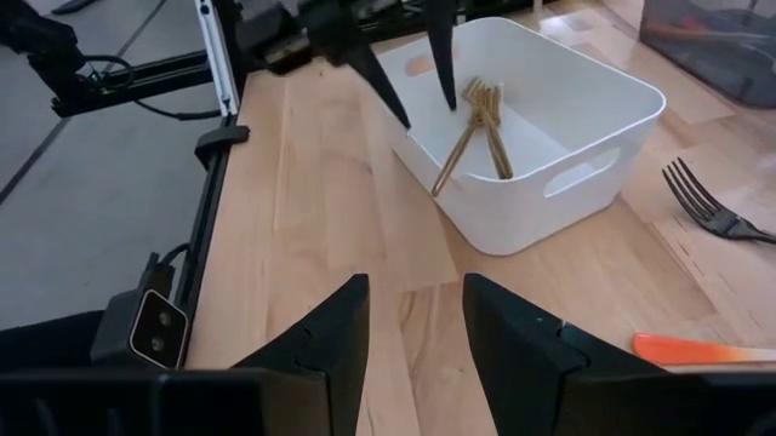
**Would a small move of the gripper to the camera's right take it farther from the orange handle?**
no

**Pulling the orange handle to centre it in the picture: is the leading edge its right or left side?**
left

